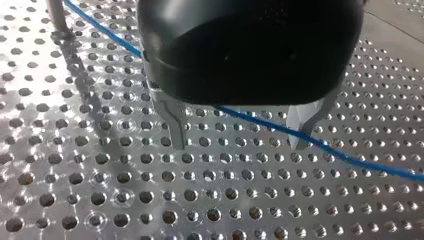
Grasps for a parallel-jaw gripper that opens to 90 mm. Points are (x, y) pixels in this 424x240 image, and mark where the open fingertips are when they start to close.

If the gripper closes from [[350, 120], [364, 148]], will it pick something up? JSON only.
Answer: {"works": false, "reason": "misses"}

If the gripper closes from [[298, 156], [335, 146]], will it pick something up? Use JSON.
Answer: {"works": false, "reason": "slips"}

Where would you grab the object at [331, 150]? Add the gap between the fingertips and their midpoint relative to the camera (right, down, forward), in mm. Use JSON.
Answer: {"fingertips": [[291, 140], [365, 181]], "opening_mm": 62, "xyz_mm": [86, 24, 235]}

